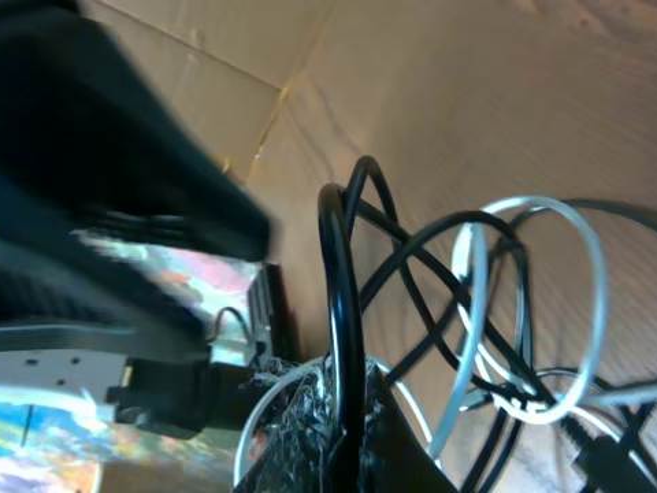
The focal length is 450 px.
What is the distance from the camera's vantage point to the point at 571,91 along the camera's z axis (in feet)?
0.892

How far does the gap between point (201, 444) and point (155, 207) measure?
1.158 ft

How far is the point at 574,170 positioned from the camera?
25.4cm

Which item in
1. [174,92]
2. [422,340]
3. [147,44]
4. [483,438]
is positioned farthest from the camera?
[174,92]

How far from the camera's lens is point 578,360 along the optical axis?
8.67 inches

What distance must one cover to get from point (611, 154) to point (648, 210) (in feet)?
0.136

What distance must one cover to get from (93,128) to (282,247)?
1.655 feet

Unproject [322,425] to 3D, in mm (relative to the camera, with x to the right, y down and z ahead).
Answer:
(-1, 29, 73)

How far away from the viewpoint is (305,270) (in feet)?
1.754

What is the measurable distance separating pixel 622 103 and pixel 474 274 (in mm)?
126

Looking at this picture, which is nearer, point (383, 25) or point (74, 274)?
point (74, 274)

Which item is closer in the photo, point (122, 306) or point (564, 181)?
point (122, 306)

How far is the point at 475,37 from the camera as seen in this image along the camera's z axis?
1.229 ft

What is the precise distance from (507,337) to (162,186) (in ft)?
0.701

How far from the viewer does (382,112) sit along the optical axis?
48.2cm

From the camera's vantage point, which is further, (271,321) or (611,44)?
(271,321)

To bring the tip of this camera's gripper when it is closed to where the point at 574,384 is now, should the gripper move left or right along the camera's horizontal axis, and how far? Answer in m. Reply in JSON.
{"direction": "right", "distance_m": 0.121}

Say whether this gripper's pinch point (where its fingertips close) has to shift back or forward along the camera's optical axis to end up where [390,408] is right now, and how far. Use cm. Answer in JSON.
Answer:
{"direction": "back", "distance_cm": 2.0}

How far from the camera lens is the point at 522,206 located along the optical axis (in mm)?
280

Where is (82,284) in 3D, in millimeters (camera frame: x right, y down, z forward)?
(-49, 7, 88)

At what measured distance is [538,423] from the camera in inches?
8.97

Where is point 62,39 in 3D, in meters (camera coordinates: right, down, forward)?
(-0.070, -0.055, 0.117)

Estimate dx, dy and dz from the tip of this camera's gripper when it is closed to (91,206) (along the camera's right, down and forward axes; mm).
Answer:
(-78, -48, 49)

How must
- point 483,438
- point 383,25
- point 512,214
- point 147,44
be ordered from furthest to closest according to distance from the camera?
point 147,44 > point 383,25 > point 512,214 > point 483,438

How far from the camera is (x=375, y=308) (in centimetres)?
38.5

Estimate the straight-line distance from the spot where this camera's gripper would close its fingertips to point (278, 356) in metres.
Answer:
0.396

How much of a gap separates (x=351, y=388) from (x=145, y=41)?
2.691 feet
